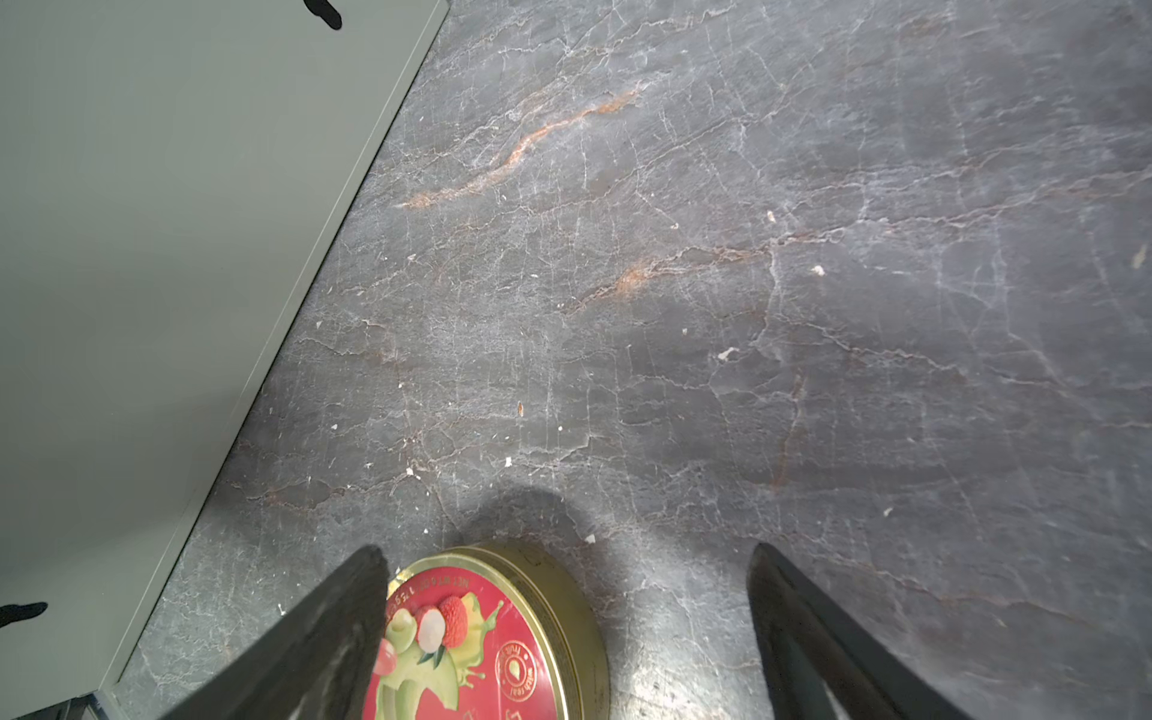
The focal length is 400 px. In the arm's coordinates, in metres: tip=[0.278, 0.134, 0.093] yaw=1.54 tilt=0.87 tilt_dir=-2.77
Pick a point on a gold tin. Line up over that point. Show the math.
Gold tin: at (513, 566)
Where the gripper would land: (645, 533)
Gap right in the picture: about -0.045 m
Gap up in the picture: about -0.009 m
Picture right, in the arm's axes = (cos(yaw), sin(yaw)) = (cos(1.54), sin(1.54)) = (0.031, 1.000)
Picture up, in the arm's axes = (-sin(yaw), cos(yaw)) = (-1.000, 0.031)
Move = gap right * picture right + gap up * picture up = -0.045 * (0.031, 1.000) + (-0.009) * (-1.000, 0.031) = (0.008, -0.045) m
Target = tip + move = (0.278, 0.134) + (0.008, -0.045) = (0.286, 0.089) m
Length of the move = sqrt(0.008^2 + (-0.045)^2) = 0.046 m
Lined up before moving (within 0.02 m)? 0.046 >= 0.02, so no
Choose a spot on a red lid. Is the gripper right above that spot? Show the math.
Red lid: at (462, 666)
Where the gripper would land: (645, 533)
Gap right in the picture: about -0.060 m
Gap up in the picture: about -0.040 m
Picture right, in the arm's axes = (cos(yaw), sin(yaw)) = (cos(1.54), sin(1.54)) = (0.031, 1.000)
Picture up, in the arm's axes = (-sin(yaw), cos(yaw)) = (-1.000, 0.031)
Move = gap right * picture right + gap up * picture up = -0.060 * (0.031, 1.000) + (-0.040) * (-1.000, 0.031) = (0.038, -0.061) m
Target = tip + move = (0.278, 0.134) + (0.038, -0.061) = (0.316, 0.073) m
Length of the move = sqrt(0.038^2 + (-0.061)^2) = 0.072 m
Lined up (within 0.02 m)? 0.072 >= 0.02, so no
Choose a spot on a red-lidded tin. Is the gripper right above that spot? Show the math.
Red-lidded tin: at (494, 646)
Where the gripper would land: (645, 533)
Gap right in the picture: about -0.047 m
Gap up in the picture: about -0.032 m
Picture right, in the arm's axes = (cos(yaw), sin(yaw)) = (cos(1.54), sin(1.54)) = (0.031, 1.000)
Picture up, in the arm's axes = (-sin(yaw), cos(yaw)) = (-1.000, 0.031)
Move = gap right * picture right + gap up * picture up = -0.047 * (0.031, 1.000) + (-0.032) * (-1.000, 0.031) = (0.031, -0.048) m
Target = tip + move = (0.278, 0.134) + (0.031, -0.048) = (0.309, 0.086) m
Length of the move = sqrt(0.031^2 + (-0.048)^2) = 0.057 m
Lined up (within 0.02 m)? 0.057 >= 0.02, so no
